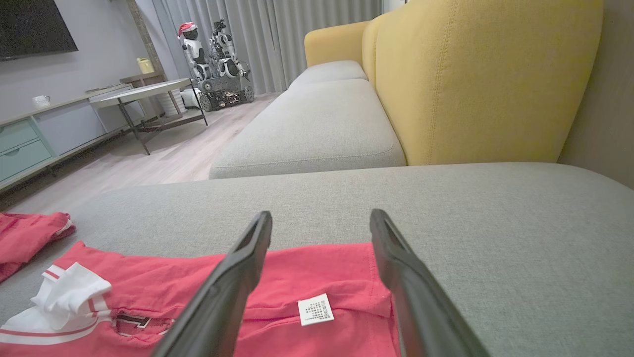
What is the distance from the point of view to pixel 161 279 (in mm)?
260

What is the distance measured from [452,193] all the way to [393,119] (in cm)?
52.6

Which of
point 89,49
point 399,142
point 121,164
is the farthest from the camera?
point 89,49

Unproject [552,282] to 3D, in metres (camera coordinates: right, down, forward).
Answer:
(0.221, 0.078, 0.220)

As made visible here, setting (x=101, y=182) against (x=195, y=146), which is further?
(x=195, y=146)

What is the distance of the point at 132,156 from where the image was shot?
6.644 ft

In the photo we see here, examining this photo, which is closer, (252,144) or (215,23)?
(252,144)

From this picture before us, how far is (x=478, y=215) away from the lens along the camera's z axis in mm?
306

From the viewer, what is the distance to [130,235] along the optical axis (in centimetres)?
37.5

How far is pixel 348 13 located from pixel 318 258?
3770 millimetres

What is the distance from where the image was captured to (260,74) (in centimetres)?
359.2

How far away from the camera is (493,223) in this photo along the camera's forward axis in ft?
0.954

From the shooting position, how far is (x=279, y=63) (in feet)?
11.465

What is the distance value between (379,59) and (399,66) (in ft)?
1.823

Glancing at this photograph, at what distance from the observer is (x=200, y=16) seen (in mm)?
3244

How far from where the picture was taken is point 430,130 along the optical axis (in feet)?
1.747

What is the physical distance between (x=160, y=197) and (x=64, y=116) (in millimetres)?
2278

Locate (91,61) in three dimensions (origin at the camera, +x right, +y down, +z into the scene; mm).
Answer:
(-2329, -1416, 2392)

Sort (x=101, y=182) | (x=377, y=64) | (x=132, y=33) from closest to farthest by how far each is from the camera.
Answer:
(x=377, y=64), (x=101, y=182), (x=132, y=33)

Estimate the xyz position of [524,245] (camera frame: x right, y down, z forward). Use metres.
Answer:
(0.225, 0.051, 0.258)

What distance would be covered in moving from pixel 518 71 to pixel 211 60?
3.758 meters

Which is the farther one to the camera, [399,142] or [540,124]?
[399,142]

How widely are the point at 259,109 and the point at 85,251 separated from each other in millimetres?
2766
